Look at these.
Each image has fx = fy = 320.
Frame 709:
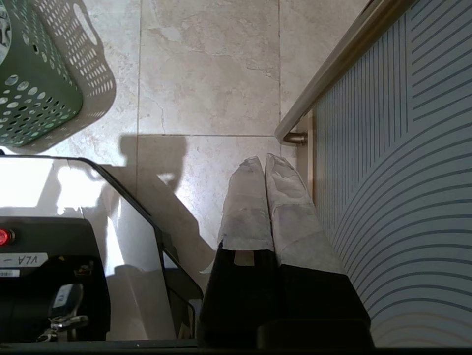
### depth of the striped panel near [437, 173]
0.266 m.

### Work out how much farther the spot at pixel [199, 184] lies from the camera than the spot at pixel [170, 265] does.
0.220 m.

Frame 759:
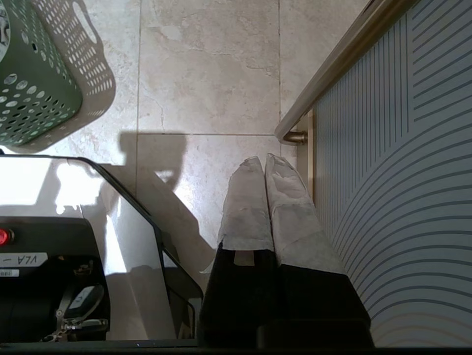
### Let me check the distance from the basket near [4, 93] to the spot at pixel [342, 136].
0.516 m.

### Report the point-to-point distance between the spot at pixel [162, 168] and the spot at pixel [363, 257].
0.475 m.

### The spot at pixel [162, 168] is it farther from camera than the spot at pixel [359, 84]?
Yes.

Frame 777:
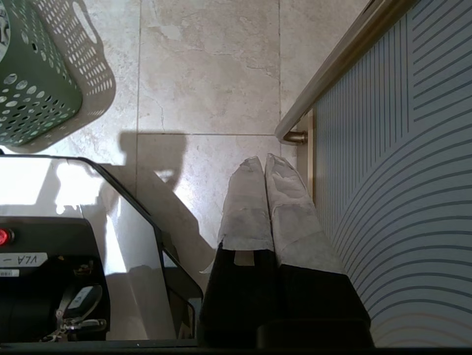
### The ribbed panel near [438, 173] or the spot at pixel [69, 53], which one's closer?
The ribbed panel near [438, 173].

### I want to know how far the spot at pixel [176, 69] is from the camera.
0.733 m.

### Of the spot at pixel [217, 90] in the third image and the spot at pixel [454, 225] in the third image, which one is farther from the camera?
The spot at pixel [217, 90] in the third image.

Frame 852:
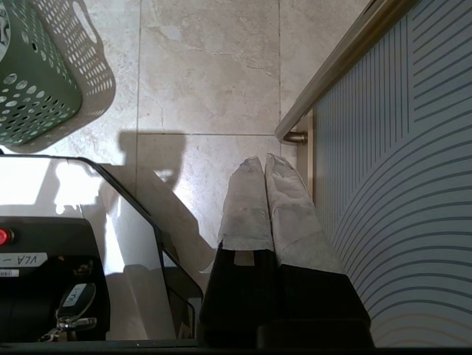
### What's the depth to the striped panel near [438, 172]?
0.265 m.

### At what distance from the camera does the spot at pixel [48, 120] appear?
0.643 m.

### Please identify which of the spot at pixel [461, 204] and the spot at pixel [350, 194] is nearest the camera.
The spot at pixel [461, 204].

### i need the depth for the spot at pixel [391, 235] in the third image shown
0.338 m.

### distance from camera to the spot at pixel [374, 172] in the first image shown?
0.376 m.

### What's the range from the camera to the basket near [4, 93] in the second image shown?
0.472 m.

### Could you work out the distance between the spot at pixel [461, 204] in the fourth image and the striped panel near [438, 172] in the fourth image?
0.036 m.

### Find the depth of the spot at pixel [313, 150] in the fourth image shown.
0.632 m.

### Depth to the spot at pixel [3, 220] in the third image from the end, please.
0.459 m.

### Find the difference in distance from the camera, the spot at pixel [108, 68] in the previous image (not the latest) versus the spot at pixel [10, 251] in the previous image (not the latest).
0.267 m.

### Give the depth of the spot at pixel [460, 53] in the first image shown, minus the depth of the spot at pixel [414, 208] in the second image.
-0.056 m.

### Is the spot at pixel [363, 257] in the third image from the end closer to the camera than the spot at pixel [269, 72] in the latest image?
Yes.

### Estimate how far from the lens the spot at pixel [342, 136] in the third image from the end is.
0.479 m.

